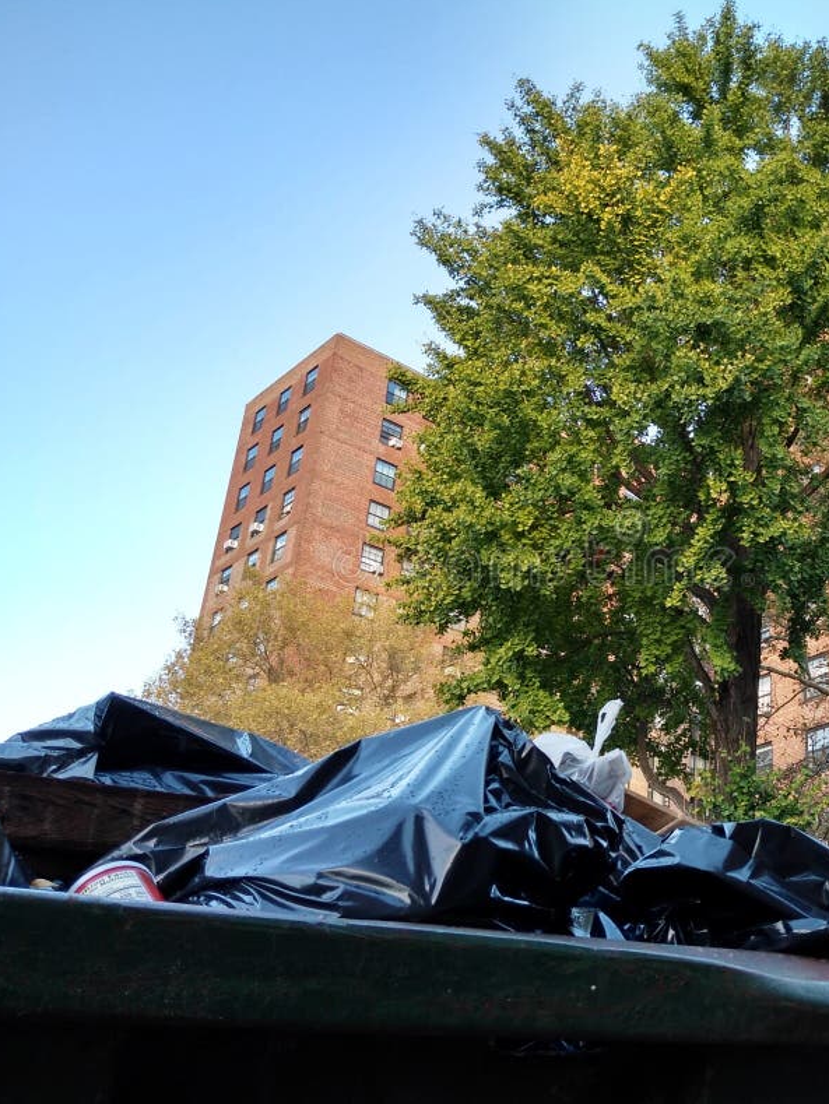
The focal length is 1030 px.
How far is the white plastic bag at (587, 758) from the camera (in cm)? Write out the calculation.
Edge pixels: (619, 699), (619, 813)
Physical span ≈ 33.5 cm
Apparent span = 813 - 699 = 114 px
Depth = focal length · physical span / apparent span = 1030 · 33.5 / 114 = 302.7 cm
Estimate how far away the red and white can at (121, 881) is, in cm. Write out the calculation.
Edge pixels: (69, 888), (163, 896)
Physical span ≈ 15.4 cm
Apparent span = √((163 - 69)² + (896 - 888)²) = 94 px
Depth = focal length · physical span / apparent span = 1030 · 15.4 / 94 = 168.7 cm
